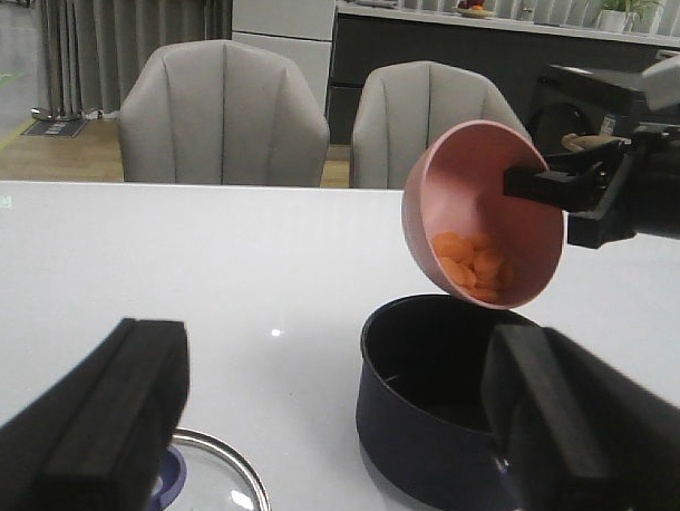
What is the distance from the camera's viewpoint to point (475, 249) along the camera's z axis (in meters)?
0.410

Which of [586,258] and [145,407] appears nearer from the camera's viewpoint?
[145,407]

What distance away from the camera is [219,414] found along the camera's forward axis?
1.489ft

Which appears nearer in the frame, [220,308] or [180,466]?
[180,466]

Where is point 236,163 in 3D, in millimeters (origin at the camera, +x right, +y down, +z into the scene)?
(-244, -218, 1284)

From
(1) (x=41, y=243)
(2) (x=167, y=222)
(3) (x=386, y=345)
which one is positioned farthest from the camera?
(2) (x=167, y=222)

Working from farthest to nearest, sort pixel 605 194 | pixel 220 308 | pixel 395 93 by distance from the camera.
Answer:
pixel 395 93, pixel 220 308, pixel 605 194

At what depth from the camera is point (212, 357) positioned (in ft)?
1.691

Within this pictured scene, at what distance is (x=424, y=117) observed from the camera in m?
1.349

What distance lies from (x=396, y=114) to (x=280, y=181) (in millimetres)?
324

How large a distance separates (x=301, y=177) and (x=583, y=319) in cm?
75.8

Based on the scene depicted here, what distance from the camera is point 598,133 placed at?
1.791 metres

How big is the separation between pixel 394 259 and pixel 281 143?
24.46 inches

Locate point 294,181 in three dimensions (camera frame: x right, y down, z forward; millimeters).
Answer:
(-105, -173, 1265)

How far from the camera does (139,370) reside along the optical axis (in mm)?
82

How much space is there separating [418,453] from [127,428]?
339 millimetres

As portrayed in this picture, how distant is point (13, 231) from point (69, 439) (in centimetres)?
72.5

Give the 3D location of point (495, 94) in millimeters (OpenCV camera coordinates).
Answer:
(383, -397, 1340)

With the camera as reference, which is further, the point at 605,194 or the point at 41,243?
the point at 41,243

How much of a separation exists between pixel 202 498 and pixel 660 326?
54.9cm

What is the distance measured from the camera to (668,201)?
33.0 cm

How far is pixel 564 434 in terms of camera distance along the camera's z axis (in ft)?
0.260

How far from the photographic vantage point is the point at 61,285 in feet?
1.950
